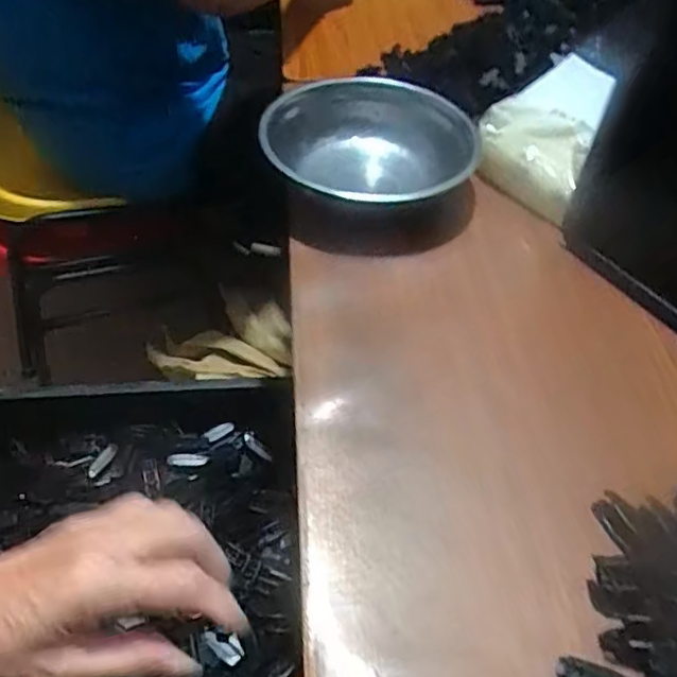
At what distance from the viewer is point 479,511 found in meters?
0.421

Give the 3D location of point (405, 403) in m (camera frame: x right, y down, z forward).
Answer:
(0.050, 0.048, 0.474)

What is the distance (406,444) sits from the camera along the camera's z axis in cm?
44.9

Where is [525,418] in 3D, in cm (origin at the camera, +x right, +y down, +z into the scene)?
(14.0, 6.0, 47.9)

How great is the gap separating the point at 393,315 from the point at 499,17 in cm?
71.1

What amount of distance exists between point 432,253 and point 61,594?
0.417 meters

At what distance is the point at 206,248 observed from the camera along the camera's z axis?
1362 millimetres

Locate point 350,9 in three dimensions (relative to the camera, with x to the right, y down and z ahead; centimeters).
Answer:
(1.9, -52.1, 101.1)

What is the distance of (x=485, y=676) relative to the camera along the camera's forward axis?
0.350 metres

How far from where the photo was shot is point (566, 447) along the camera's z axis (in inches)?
18.30

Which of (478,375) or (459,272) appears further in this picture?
(459,272)

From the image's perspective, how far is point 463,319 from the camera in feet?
1.771

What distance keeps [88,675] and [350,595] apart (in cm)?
14.9

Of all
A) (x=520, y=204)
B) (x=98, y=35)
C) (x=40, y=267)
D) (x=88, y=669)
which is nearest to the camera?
(x=88, y=669)

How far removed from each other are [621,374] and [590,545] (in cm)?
16.8

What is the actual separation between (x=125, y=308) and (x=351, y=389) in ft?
2.293

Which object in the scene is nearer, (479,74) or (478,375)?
(478,375)

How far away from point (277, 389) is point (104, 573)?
1.840 ft

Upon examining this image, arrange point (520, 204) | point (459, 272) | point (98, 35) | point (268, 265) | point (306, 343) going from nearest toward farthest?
point (306, 343) < point (459, 272) < point (520, 204) < point (98, 35) < point (268, 265)

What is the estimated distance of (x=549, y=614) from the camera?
377 mm

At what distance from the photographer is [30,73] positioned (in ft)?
2.743

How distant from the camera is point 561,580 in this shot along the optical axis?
15.44 inches
